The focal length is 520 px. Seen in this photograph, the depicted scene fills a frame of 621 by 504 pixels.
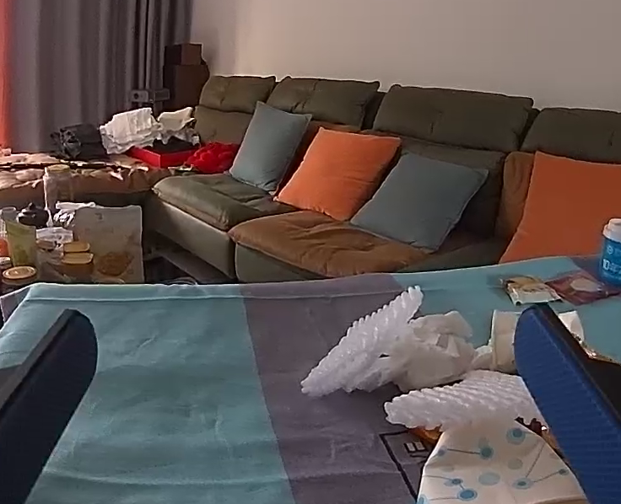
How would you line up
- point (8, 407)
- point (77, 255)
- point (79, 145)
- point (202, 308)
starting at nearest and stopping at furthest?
1. point (8, 407)
2. point (202, 308)
3. point (77, 255)
4. point (79, 145)

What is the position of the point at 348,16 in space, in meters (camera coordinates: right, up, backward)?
(0.202, 1.233, -2.532)

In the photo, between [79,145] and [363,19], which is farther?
[79,145]

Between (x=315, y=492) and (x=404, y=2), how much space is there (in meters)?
2.42

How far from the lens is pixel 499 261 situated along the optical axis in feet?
5.06

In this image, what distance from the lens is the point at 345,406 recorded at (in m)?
0.35

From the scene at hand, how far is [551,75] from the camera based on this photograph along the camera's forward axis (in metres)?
1.78

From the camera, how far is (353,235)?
1785mm

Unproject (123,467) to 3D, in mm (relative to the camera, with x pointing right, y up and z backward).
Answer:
(-105, -127, -267)

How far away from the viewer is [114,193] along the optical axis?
2351 mm

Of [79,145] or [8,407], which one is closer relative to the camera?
[8,407]

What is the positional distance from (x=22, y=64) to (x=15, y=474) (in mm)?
3820

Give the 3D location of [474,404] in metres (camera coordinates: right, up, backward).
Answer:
(0.085, -0.082, -0.257)

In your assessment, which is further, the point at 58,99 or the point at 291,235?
the point at 58,99

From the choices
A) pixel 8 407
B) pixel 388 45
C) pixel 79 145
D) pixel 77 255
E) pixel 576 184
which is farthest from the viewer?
pixel 79 145

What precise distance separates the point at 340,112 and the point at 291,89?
0.42 metres

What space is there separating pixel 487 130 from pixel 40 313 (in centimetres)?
173.8

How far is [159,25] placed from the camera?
3.63 m

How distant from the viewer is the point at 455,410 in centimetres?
25.5

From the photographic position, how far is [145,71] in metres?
3.67

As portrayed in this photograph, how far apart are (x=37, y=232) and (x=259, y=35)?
2.40 meters

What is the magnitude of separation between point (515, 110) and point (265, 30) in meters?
1.91

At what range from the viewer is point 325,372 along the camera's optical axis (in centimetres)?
35.3
